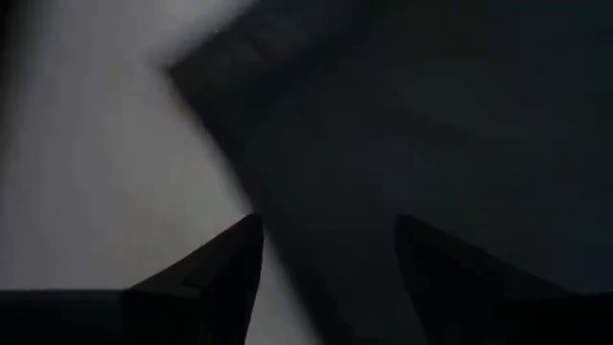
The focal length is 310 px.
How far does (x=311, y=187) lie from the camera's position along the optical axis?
178 mm

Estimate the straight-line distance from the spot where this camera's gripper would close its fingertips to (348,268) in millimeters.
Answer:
66

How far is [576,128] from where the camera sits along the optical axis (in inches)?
7.13

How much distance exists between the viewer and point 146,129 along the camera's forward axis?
0.616 ft

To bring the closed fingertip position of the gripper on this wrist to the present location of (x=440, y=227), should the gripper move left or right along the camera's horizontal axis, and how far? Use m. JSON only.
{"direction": "right", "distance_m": 0.062}

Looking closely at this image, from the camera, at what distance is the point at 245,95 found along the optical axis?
0.192m

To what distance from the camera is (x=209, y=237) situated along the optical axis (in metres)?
0.173

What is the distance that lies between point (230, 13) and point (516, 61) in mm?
186

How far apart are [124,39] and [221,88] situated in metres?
0.077

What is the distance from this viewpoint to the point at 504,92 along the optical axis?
0.188m

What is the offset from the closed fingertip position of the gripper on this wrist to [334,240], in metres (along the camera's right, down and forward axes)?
(0.004, 0.016, 0.061)

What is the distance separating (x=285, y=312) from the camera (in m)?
0.163

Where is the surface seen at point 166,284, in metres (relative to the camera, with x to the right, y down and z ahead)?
(-0.028, 0.021, 0.060)

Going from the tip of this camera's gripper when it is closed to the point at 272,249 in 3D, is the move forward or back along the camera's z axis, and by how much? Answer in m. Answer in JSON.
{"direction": "forward", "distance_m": 0.061}

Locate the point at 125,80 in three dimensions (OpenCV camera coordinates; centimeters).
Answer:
(-11.7, -6.0, 19.6)

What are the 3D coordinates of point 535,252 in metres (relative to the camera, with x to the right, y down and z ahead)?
(0.122, 0.041, 0.166)

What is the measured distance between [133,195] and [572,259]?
0.806 feet

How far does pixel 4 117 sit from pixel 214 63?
13.3cm

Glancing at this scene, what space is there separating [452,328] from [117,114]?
0.206 m

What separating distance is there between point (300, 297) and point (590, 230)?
16.2 cm

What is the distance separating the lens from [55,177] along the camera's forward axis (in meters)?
0.182

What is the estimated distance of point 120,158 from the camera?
0.184 m
